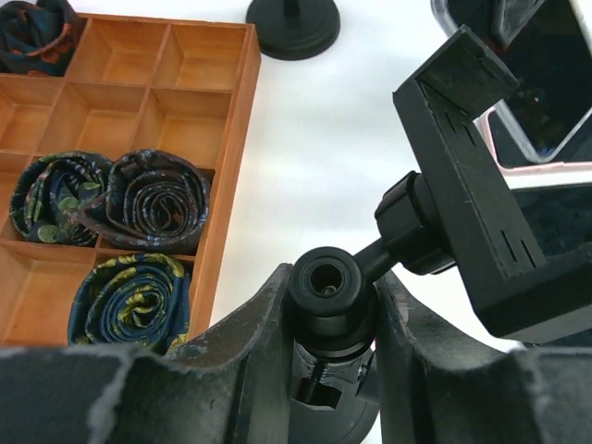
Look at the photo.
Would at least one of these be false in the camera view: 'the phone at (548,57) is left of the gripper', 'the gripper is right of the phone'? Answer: yes
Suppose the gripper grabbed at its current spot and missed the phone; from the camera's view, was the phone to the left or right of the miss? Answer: right
